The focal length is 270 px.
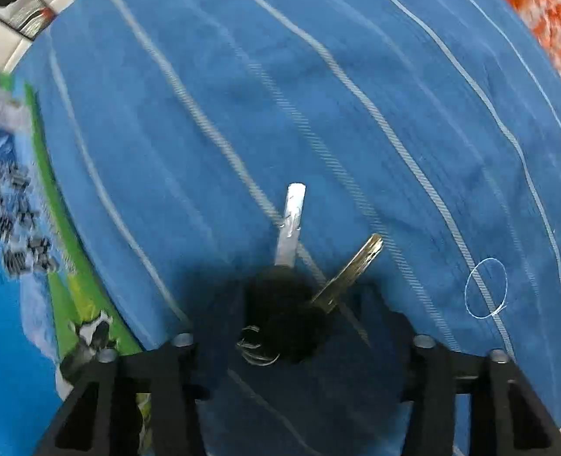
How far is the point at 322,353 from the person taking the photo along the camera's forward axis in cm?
11.1

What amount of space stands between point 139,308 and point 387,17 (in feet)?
0.630

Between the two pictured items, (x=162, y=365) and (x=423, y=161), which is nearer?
(x=162, y=365)

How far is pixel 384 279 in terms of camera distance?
0.107 m

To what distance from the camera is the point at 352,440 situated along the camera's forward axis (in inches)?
4.35

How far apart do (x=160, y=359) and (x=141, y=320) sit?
0.056 m

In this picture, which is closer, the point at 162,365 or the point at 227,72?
the point at 162,365

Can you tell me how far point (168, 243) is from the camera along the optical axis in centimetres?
11.1

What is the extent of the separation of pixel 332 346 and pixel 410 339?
4.3cm

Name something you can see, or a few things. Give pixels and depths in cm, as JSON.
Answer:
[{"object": "blue striped cloth", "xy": [348, 76], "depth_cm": 10.2}]

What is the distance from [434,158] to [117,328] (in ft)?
0.564

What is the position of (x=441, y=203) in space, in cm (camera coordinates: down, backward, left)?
(-1.0, -10.2, -7.0)

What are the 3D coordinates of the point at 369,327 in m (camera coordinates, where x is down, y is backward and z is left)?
(0.036, -0.089, -0.031)

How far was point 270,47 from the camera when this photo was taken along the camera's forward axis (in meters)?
0.104

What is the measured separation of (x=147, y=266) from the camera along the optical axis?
112mm

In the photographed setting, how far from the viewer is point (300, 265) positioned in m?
0.109

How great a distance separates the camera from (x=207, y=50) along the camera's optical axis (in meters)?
0.106
